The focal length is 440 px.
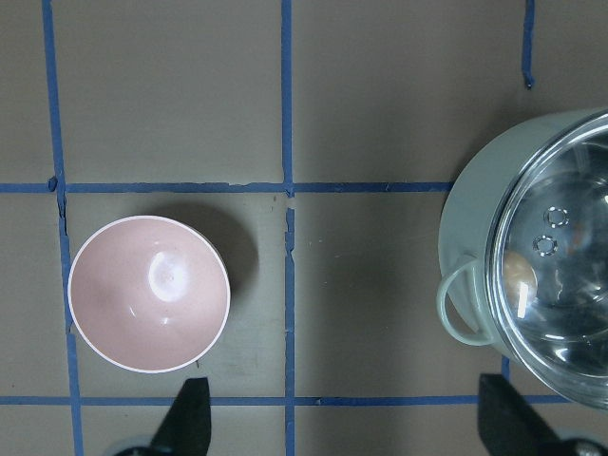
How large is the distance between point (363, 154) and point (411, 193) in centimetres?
6.5

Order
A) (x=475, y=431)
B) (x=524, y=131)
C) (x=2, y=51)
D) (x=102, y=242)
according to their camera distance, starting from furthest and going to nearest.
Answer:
(x=475, y=431) → (x=2, y=51) → (x=102, y=242) → (x=524, y=131)

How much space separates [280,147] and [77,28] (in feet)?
0.770

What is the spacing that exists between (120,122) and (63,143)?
6.4 centimetres

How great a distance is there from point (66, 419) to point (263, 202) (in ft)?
1.093

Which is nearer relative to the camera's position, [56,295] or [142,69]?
[142,69]

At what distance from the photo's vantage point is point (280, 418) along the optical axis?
495 mm

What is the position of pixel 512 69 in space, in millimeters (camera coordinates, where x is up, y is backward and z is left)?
(162, -446, -209)

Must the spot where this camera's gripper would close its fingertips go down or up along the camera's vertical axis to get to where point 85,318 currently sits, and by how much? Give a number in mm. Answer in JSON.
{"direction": "down", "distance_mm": 27}

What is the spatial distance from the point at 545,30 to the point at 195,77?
0.356m

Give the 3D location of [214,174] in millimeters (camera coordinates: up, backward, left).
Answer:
(58, -460, 96)

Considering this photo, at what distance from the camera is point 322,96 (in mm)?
449

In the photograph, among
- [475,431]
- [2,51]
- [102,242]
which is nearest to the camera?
[102,242]

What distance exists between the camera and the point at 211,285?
1.484ft

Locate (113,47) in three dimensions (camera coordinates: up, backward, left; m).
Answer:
(0.183, -0.442, 0.194)

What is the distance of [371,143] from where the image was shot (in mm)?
455

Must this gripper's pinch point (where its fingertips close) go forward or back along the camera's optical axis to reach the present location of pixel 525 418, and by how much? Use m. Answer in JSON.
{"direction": "back", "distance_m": 0.043}

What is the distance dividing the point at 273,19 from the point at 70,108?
0.739ft

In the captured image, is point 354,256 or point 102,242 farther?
point 354,256

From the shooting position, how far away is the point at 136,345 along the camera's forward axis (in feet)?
1.431

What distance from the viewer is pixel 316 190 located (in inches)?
18.19

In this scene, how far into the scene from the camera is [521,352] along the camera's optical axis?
353mm

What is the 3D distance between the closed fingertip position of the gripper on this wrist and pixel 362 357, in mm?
340

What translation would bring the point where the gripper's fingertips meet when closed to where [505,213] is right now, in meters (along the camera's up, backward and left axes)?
(0.070, -0.173, -0.138)

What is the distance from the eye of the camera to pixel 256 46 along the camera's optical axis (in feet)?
1.452

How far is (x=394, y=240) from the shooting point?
0.469 metres
